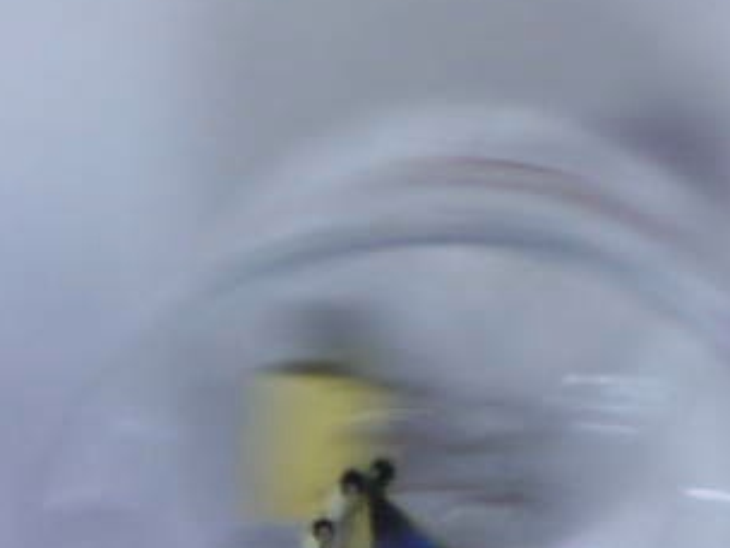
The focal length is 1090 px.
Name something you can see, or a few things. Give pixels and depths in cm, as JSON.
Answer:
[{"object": "box", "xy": [195, 342], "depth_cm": 19.7}]

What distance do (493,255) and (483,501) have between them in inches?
1.73

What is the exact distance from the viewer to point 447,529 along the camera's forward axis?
0.646 feet

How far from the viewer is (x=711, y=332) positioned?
7.16 inches

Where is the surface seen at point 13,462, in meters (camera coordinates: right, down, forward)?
(-0.065, 0.034, 0.209)

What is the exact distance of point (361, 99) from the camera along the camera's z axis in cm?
18.3

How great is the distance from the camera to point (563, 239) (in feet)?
0.599

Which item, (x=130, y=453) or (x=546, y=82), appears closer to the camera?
(x=546, y=82)

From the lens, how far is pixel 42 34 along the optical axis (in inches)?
7.43

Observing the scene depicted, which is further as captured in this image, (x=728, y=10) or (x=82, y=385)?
(x=82, y=385)

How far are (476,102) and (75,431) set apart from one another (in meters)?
0.095

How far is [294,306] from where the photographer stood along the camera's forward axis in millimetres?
193

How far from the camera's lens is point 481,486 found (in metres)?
0.194

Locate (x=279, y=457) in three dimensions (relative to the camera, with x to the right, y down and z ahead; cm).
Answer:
(-1.5, 3.2, 19.4)

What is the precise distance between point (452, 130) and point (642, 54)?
34 millimetres

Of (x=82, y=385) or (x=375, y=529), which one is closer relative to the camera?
(x=375, y=529)

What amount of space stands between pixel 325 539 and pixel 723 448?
7.0 cm

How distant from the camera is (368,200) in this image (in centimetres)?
18.6
